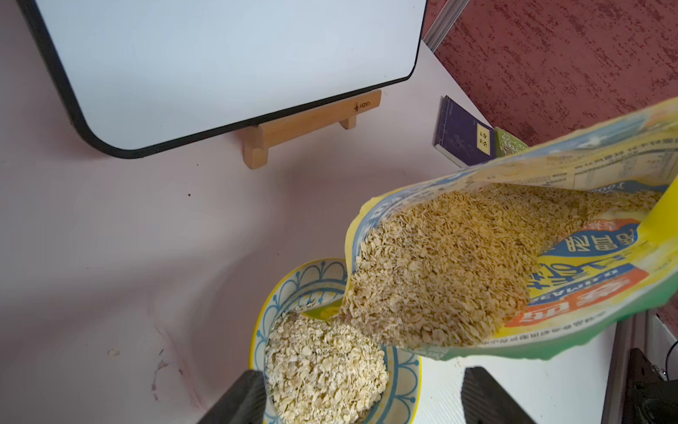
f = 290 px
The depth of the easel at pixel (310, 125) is 29.0 centimetres.
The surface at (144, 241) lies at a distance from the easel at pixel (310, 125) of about 16.5 centimetres.
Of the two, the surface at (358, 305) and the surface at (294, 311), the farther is the surface at (294, 311).
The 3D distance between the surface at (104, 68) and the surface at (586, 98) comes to 78.2 centimetres.
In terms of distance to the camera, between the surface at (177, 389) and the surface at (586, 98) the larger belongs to the surface at (586, 98).
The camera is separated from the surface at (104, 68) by 16.6 centimetres.
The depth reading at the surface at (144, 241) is 22.3 centimetres.
